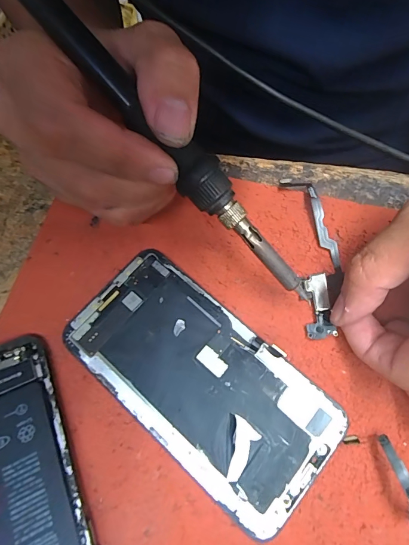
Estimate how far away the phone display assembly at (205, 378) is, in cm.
17.2
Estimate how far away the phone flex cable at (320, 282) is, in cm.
19.4
